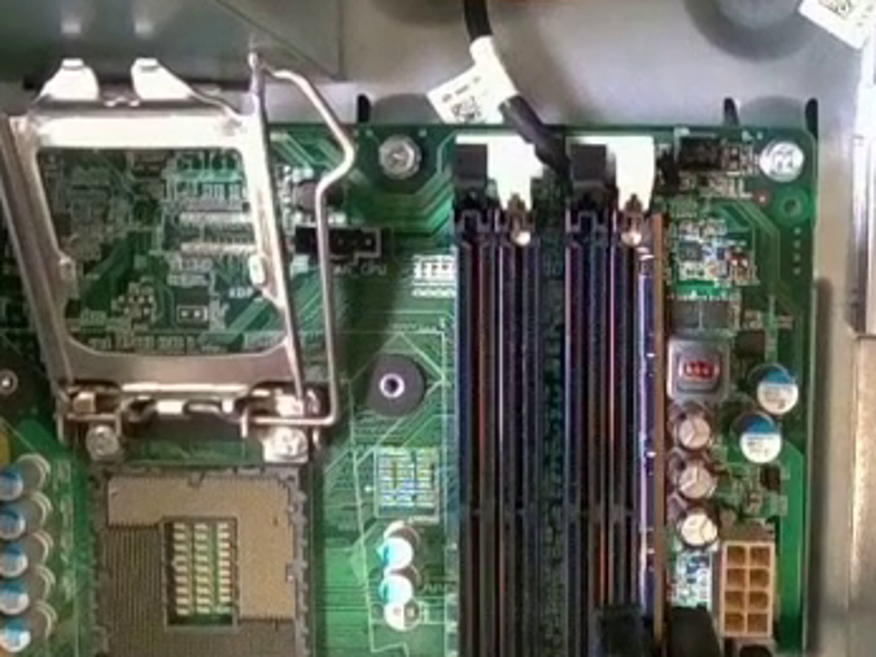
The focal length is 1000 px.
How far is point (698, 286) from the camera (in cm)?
18.8
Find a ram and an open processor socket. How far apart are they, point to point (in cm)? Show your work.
Ram: pixel (652, 446), depth ≈ 18.4 cm
Open processor socket: pixel (198, 567), depth ≈ 19.3 cm
Offset across the image ≈ 9.1 cm
Depth offset = 19.3 - 18.4 = 0.9 cm
Distance = √(offset across the image² + depth offset²) = √(9.1² + 0.9²) = 9.1 cm
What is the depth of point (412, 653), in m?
0.20
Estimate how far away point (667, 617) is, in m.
0.15
